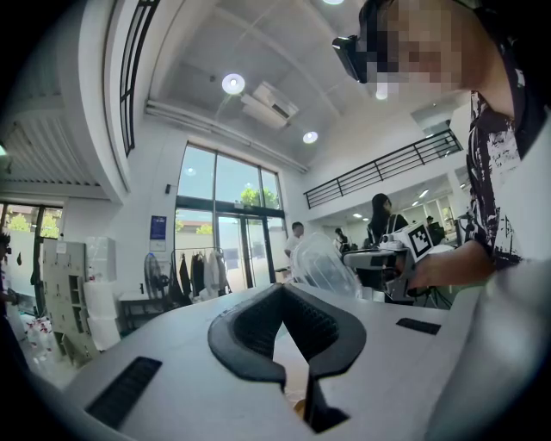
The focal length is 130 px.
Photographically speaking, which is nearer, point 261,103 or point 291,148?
point 261,103

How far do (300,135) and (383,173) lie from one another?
3783 millimetres

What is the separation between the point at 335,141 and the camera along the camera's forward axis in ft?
16.107

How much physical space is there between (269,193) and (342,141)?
3775 millimetres

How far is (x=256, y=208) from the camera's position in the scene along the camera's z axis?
164.14 inches

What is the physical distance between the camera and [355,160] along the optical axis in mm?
4357

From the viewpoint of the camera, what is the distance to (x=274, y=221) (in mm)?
4691

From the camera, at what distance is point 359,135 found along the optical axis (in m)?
4.164

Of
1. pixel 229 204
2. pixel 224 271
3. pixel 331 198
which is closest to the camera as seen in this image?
pixel 224 271

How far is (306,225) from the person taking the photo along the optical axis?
218.03 inches

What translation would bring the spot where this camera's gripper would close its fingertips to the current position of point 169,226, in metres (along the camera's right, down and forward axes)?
(-2.197, 0.078, 2.053)

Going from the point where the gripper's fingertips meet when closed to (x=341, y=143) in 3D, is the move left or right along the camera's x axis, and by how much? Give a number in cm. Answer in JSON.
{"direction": "right", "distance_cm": 262.5}

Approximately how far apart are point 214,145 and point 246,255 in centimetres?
344.0

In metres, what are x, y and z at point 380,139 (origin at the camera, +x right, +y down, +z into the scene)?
(3.732, -2.909, 3.591)

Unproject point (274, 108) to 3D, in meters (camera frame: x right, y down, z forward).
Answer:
(-0.115, -2.880, 2.794)

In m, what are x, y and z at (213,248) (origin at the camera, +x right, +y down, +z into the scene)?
(-1.488, 0.659, 2.746)

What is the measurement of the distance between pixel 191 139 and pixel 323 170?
5.057 m

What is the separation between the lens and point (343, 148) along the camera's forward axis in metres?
4.687

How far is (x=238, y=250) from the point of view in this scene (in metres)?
3.412

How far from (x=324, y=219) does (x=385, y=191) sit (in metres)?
2.845

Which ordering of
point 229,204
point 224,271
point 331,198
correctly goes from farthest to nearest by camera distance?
1. point 331,198
2. point 229,204
3. point 224,271

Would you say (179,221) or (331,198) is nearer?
(179,221)

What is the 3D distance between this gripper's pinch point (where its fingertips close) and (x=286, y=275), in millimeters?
3897

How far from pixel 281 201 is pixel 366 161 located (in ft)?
11.914

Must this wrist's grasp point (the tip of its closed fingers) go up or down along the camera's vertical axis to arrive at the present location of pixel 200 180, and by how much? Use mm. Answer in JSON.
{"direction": "up", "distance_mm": 1109}

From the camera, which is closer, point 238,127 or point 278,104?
point 278,104

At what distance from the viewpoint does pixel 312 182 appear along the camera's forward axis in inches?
227.70
